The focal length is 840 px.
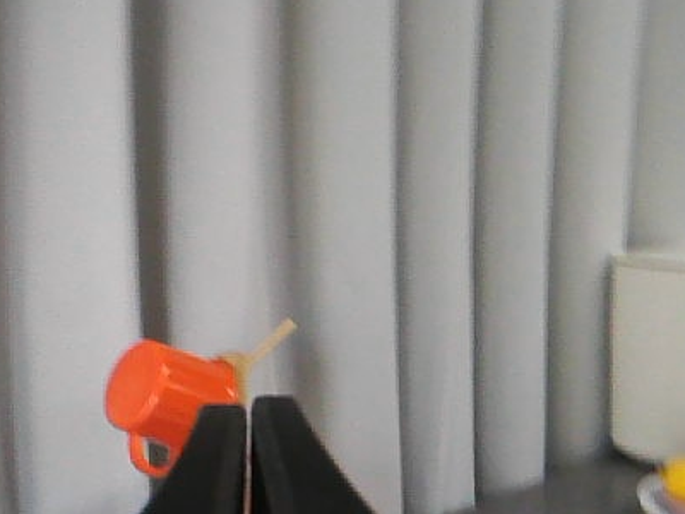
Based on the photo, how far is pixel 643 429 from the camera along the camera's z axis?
1.047m

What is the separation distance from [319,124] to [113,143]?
20.1cm

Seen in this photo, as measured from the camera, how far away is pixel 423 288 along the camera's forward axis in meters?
0.896

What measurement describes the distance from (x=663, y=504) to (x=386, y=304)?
1.186 feet

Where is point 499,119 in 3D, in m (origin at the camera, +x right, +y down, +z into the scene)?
(0.167, -0.148, 0.920)

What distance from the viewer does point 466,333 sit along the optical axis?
3.020 ft

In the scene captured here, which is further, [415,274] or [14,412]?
[415,274]

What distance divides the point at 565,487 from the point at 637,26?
0.556m

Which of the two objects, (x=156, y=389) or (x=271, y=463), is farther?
(x=156, y=389)

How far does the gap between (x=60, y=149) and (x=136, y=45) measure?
109 millimetres

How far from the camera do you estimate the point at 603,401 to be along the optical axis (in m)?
1.083

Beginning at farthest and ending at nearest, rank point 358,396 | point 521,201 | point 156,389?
point 521,201 > point 358,396 > point 156,389

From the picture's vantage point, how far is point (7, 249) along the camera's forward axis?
65.1 cm

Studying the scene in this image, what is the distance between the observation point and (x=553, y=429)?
105.8 cm

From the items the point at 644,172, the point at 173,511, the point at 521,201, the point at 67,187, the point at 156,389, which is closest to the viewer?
the point at 173,511

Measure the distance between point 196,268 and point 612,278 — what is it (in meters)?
0.539

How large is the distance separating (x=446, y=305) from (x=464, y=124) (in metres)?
0.192

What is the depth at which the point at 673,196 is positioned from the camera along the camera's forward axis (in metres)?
1.072

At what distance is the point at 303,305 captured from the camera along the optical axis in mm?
812

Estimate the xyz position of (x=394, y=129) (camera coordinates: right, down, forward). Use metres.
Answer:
(0.050, -0.123, 0.816)

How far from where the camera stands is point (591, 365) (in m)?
1.063

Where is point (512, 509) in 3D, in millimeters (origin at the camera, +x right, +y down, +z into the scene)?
(195, 291, 1002)
